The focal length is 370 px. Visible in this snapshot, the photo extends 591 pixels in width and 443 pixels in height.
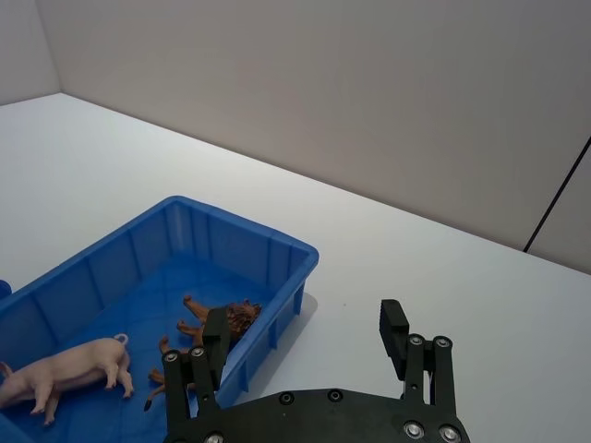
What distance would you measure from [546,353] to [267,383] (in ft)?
0.893

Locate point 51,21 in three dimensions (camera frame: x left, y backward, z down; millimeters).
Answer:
(493, -732, -408)

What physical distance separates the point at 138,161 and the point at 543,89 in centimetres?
56.6

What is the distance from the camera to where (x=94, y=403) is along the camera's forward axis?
278mm

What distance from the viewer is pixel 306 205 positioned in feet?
1.742

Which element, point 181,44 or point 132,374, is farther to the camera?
point 181,44

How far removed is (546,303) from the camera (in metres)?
0.407

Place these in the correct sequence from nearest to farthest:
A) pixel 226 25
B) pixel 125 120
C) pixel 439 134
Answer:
pixel 439 134, pixel 226 25, pixel 125 120

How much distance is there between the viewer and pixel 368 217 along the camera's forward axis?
1.704 feet

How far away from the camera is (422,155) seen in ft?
1.627

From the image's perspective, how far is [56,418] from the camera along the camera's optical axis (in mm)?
267

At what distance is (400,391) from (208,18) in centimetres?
56.6

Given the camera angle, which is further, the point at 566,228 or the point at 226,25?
the point at 226,25

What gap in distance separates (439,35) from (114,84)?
0.623 m

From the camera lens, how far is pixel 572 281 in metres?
0.442

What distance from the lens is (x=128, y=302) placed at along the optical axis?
1.166ft

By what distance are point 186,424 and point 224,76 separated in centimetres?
57.6

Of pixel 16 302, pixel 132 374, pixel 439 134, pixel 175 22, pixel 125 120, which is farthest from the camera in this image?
pixel 125 120

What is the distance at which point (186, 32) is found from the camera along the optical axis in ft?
1.927

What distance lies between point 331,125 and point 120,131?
0.408 meters

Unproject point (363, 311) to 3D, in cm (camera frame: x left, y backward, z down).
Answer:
(-7.2, -37.8, 9.3)

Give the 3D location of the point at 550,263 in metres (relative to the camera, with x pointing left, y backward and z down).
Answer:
(-0.332, -0.465, 0.054)

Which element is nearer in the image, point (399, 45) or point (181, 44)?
point (399, 45)
